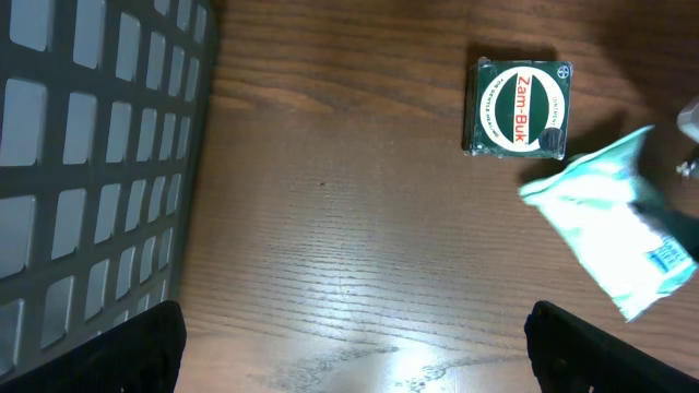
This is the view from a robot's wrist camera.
pixel 105,230 z-depth ... 17.0cm
nearer item, pixel 213,46 vs pixel 39,167 ... pixel 39,167
range pixel 39,167 to pixel 146,349 ... 8.8cm
larger camera distance pixel 676,262 or pixel 146,349 ... pixel 676,262
pixel 528,261 z distance from camera ... 26.7cm
Euclidean pixel 528,261–pixel 105,230 ... 27.2cm
depth to pixel 249,173 ... 27.3cm
